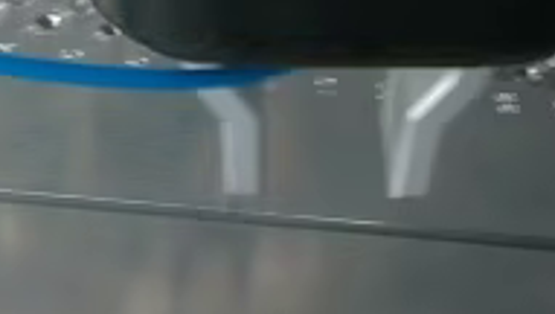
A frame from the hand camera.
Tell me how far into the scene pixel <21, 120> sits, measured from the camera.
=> 25.0 cm from the camera.
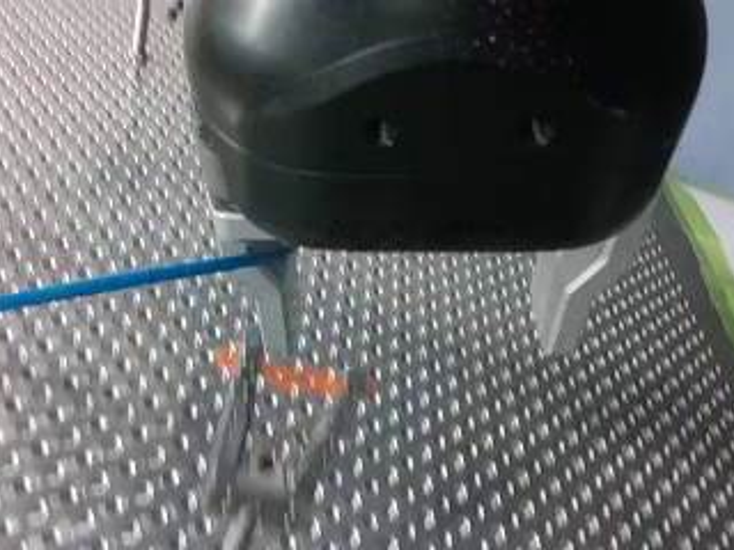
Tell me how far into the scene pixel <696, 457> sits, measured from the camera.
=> 46.6 cm from the camera.
